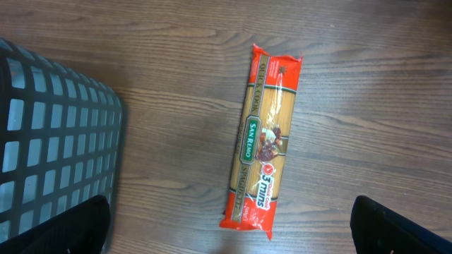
### 33 centimetres forward along the gripper axis — would that still leave it short of the grey basket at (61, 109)? Answer in JSON.
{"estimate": false}

### For the grey basket, what's the left/right correction for the gripper (cm)? Answer in JSON. Count right as positive.
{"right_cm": -17.9}

